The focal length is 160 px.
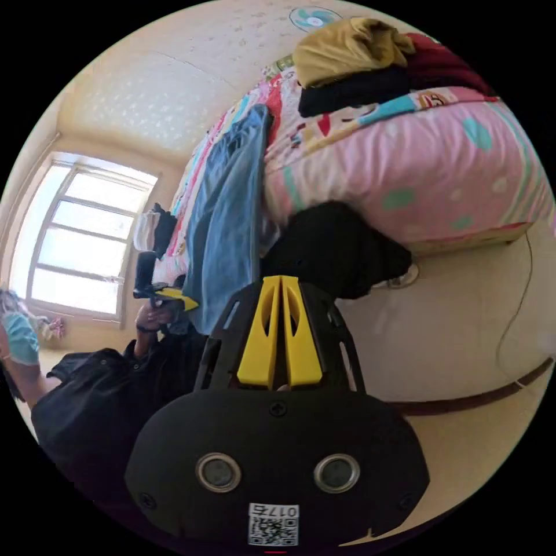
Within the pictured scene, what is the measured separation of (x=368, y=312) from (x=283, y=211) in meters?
0.634

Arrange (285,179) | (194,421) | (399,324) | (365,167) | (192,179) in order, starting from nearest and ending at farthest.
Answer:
(194,421) < (365,167) < (285,179) < (399,324) < (192,179)

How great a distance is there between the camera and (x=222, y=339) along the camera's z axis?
73 millimetres

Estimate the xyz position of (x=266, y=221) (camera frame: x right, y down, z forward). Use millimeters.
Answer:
(-26, -125, 312)

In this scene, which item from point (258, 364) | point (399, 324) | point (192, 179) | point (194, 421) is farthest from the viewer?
point (192, 179)

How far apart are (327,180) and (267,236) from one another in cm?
15.6

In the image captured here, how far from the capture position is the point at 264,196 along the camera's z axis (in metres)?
0.289

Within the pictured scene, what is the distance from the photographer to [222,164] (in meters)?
0.514

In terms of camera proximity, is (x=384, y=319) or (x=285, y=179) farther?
(x=384, y=319)

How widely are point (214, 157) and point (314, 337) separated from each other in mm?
926

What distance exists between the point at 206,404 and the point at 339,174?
0.294 m

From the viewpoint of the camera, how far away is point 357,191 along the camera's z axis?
21.5 centimetres

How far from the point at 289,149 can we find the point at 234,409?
0.377 meters

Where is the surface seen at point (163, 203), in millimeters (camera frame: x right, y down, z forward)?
(-1356, -937, 1477)

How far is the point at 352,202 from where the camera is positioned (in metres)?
0.237

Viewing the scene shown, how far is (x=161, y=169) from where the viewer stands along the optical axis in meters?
1.394

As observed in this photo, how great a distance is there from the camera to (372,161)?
175mm

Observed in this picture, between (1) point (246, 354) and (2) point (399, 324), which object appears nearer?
(1) point (246, 354)

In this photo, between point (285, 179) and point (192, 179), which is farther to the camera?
point (192, 179)

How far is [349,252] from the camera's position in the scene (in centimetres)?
24.6

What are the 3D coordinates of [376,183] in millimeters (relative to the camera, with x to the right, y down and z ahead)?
(146, -152, 192)

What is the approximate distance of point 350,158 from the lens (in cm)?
19.1

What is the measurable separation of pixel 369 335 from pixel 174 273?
99.1 centimetres
